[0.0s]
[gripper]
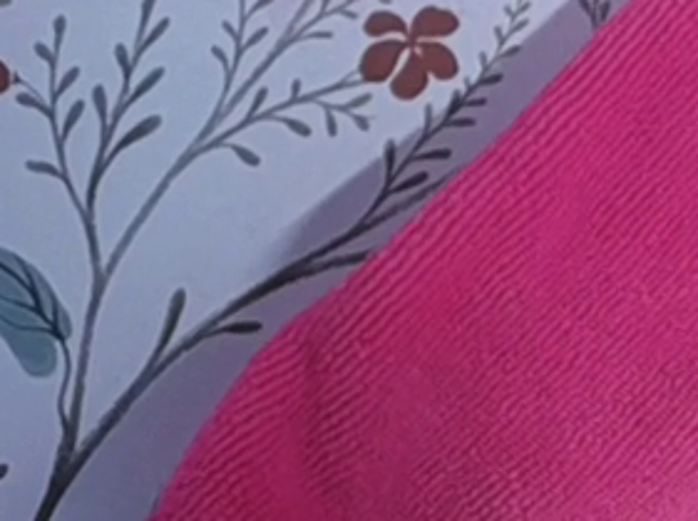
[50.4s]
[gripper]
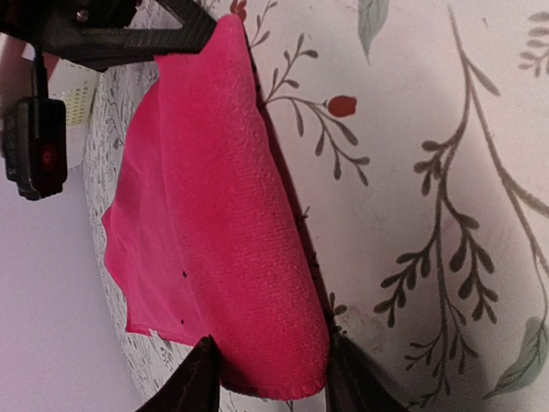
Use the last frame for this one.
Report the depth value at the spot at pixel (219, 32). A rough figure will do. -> 11 centimeters.
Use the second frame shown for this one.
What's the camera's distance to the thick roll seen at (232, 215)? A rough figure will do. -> 9 centimeters.
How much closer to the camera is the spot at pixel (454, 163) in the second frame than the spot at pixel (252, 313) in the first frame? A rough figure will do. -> 5 centimeters.
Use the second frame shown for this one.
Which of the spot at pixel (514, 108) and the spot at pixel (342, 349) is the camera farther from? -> The spot at pixel (342, 349).
